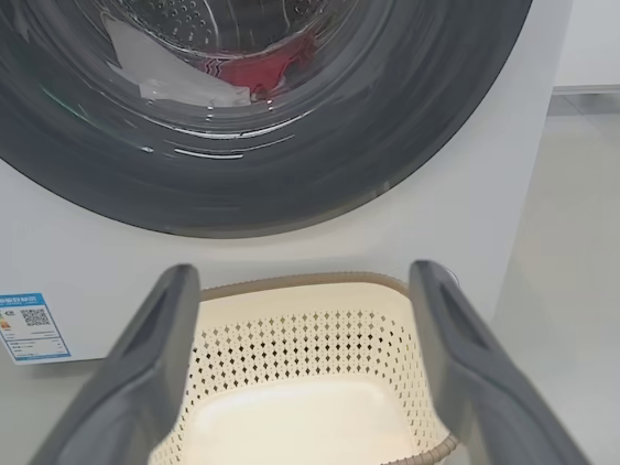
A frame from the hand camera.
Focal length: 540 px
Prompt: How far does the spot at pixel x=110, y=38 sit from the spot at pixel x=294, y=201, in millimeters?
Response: Best guess: 183 millimeters.

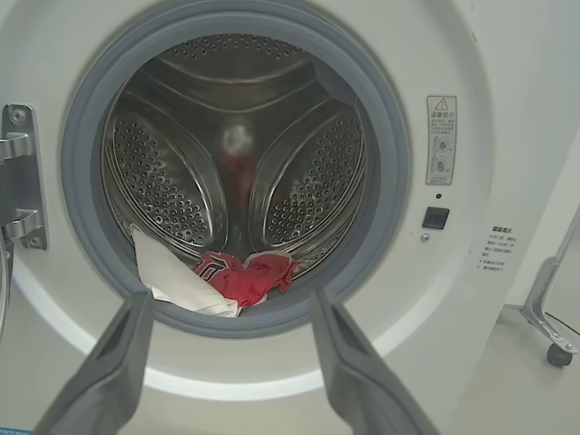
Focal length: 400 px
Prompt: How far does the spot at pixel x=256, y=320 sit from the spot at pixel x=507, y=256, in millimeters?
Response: Best guess: 222 millimeters.

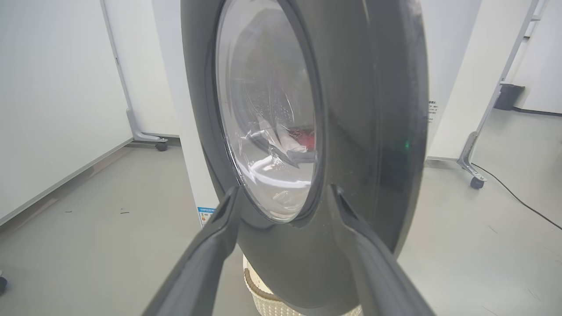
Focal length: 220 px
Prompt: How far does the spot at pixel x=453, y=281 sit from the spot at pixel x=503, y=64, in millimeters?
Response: Best guess: 831 millimeters.

